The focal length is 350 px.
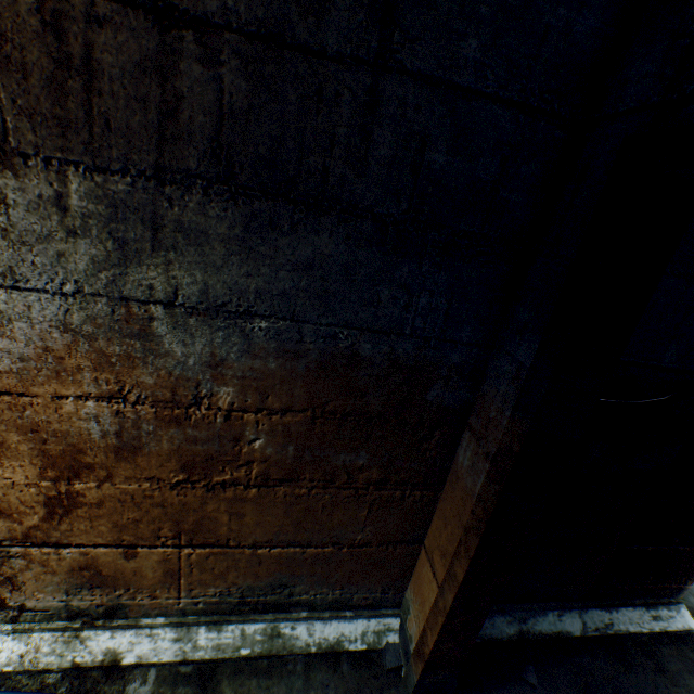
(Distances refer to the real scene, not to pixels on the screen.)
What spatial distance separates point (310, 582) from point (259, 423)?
2.91ft

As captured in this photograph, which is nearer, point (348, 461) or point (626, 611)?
point (348, 461)

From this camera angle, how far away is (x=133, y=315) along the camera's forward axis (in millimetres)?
998

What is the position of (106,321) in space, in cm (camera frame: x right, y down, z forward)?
(-69, -7, 99)

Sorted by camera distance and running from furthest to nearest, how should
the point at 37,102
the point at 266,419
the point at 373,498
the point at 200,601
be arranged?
the point at 200,601 → the point at 373,498 → the point at 266,419 → the point at 37,102

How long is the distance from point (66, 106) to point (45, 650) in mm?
1982

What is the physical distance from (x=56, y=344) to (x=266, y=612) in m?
1.44

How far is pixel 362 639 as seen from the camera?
5.47 ft

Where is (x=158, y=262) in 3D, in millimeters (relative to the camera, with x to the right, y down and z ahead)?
(-516, -230, 952)

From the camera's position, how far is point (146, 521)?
130 cm

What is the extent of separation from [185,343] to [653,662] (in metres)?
2.85

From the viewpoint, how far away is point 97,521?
1.27 meters

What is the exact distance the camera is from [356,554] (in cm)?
153

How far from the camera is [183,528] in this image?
1336 mm

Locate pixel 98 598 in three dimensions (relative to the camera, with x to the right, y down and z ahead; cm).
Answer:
(-102, 103, 142)

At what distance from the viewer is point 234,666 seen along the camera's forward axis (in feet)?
5.06

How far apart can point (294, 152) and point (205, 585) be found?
5.53 feet

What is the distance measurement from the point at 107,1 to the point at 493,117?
0.91 m

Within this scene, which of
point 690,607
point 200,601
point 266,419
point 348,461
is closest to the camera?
point 266,419

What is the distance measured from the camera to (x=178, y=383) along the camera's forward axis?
1098 mm

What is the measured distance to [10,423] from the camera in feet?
3.53

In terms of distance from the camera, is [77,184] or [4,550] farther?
[4,550]

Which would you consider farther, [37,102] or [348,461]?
[348,461]
